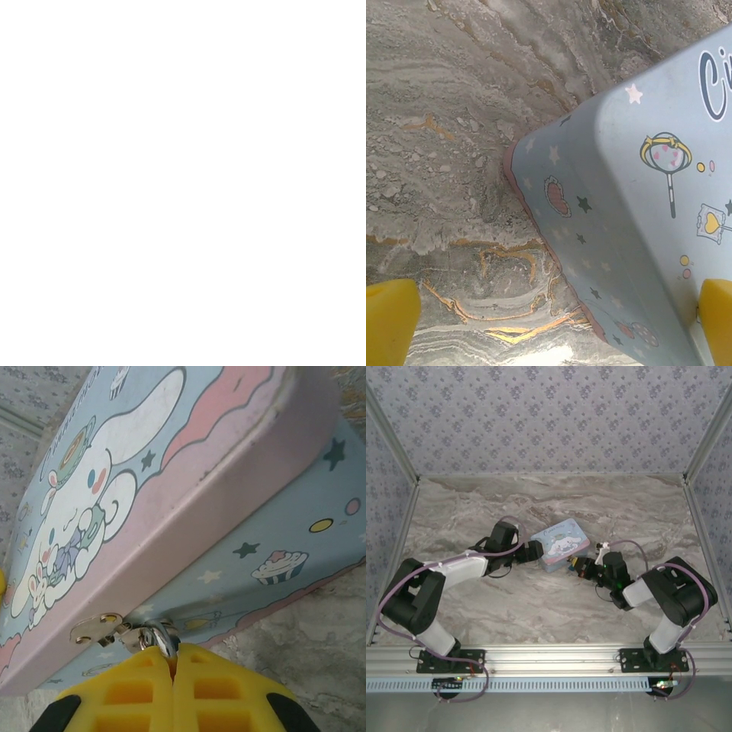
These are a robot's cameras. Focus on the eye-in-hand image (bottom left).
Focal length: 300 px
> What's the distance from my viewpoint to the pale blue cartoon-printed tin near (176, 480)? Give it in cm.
6.4 cm
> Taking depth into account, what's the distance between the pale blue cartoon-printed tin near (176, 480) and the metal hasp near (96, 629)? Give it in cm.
5.6 cm
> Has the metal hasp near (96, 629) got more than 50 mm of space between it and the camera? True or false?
true
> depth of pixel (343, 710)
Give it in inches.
3.7 in
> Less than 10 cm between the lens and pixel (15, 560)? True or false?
false
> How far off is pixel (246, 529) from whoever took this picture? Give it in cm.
7.1 cm
